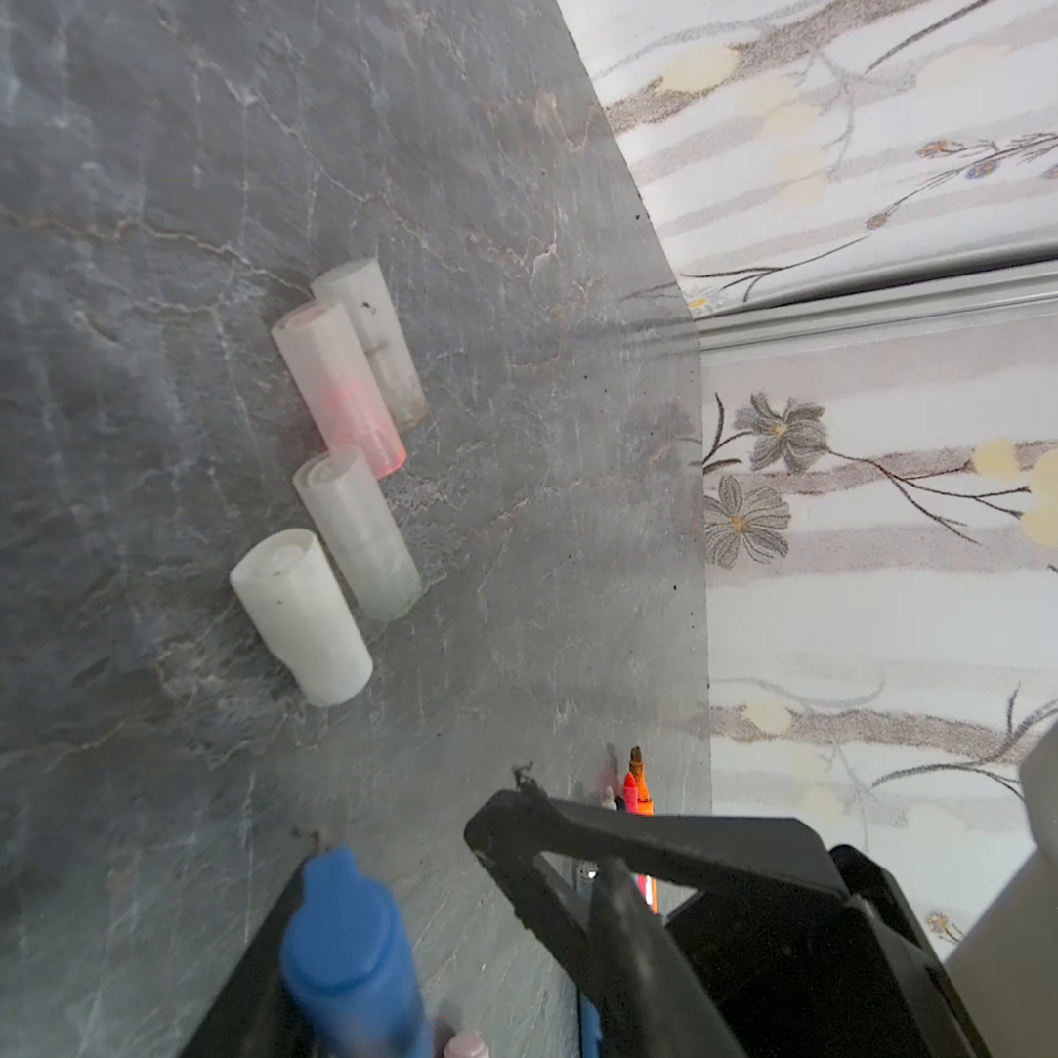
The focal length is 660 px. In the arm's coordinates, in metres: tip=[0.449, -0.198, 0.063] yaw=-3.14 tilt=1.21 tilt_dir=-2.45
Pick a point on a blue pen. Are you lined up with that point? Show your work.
Blue pen: at (350, 948)
Spot straight below the gripper: (225, 837)
Gap right in the picture ≈ -0.028 m, ignoring height (the point only appears right of the landing spot because of the viewpoint)
Gap up in the picture ≈ 0.002 m
Picture right, in the arm's axes = (cos(yaw), sin(yaw)) = (cos(-3.14), sin(-3.14)) = (-1.000, -0.002)
Picture up, in the arm's axes = (-sin(yaw), cos(yaw)) = (0.002, -1.000)
Move = gap right * picture right + gap up * picture up = -0.028 * (-1.000, -0.002) + 0.002 * (0.002, -1.000) = (0.028, -0.002) m
New position = tip + move = (0.449, -0.198) + (0.028, -0.002) = (0.477, -0.200) m
Distance to move = sqrt(0.028^2 + (-0.002)^2) = 0.028 m
Lined up (within 0.02 m)? 0.028 >= 0.02, so no
